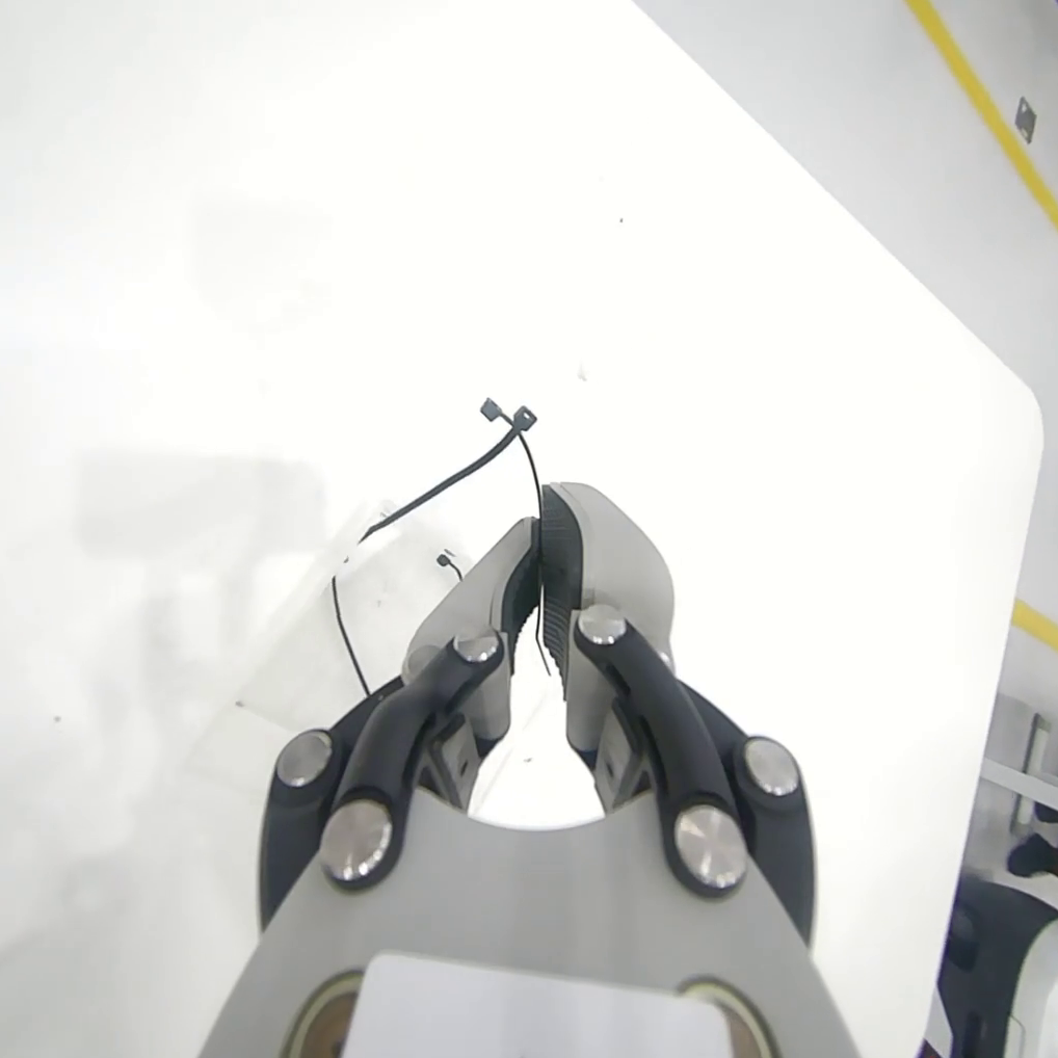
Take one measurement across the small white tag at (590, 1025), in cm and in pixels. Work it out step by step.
Real size ≈ 3.5 cm
Endpoints: (351, 1025), (726, 1025)
Size in pixels = 726 - 351 = 375 px
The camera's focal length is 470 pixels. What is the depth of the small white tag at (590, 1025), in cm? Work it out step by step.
Distance from the camera = focal length · real size / size in pixels = 470 · 3.5 / 375 = 4.4 cm
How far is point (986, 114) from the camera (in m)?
1.527
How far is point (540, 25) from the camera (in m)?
0.209
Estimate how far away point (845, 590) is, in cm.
32.0
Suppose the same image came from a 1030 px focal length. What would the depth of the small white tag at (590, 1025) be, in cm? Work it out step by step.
Distance from the camera = focal length · real size / size in pixels = 1030 · 3.5 / 375 = 9.6 cm
